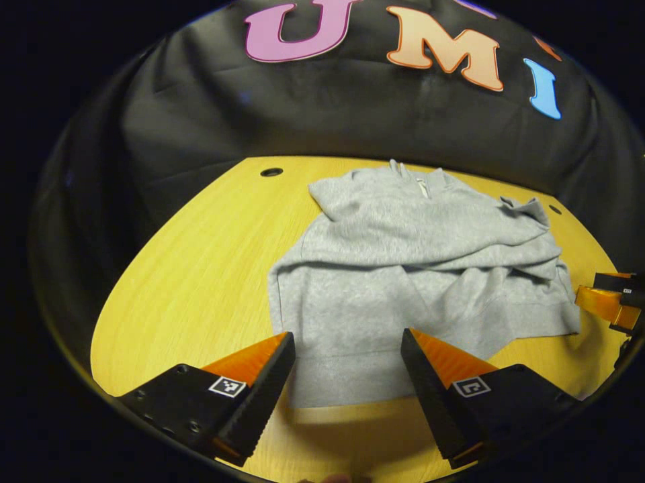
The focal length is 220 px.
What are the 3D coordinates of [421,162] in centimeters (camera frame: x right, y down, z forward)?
(25.7, -24.4, 49.2)

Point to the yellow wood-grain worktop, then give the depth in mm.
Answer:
[201,268], 240 mm

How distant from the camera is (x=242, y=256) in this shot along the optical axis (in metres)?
0.26

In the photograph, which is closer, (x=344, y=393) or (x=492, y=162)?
(x=344, y=393)

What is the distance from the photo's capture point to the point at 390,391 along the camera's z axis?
11.9 cm

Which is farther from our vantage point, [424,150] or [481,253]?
[424,150]

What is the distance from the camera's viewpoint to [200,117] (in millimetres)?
443

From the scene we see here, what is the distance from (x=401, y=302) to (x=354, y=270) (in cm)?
6.2

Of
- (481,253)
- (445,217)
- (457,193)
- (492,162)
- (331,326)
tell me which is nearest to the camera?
(331,326)

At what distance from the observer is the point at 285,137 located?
1.675ft

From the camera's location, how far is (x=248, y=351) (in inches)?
4.37

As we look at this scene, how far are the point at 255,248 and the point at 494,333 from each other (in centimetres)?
29.1

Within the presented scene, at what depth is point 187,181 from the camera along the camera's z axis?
0.56 meters

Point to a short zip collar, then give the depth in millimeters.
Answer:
(423, 187), 356 millimeters

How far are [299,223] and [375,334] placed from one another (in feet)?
0.66

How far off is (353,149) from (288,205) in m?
0.29

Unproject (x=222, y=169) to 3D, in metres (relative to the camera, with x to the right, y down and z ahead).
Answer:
(-0.314, -0.249, 0.577)

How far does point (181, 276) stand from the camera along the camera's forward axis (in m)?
0.23

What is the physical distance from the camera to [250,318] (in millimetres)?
187
